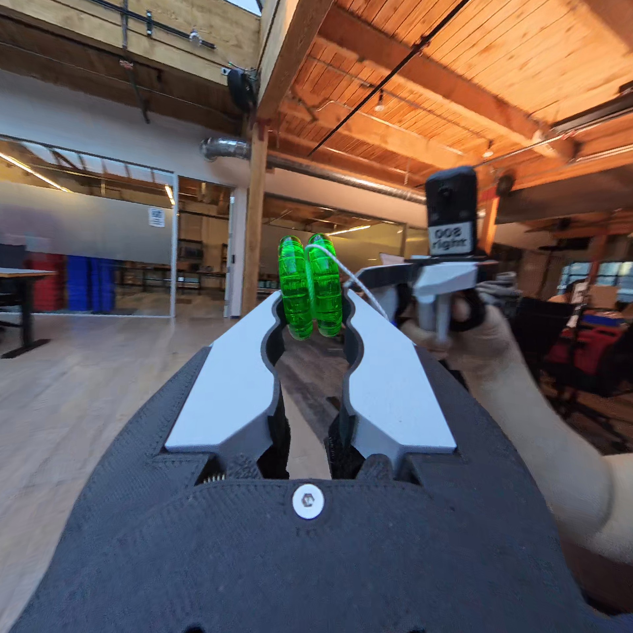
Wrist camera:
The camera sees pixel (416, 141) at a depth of 4.46 meters.
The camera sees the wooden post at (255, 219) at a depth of 3.64 meters.
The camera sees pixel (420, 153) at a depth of 4.54 meters.
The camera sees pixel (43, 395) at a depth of 1.79 meters.
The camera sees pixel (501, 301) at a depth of 1.36 meters.
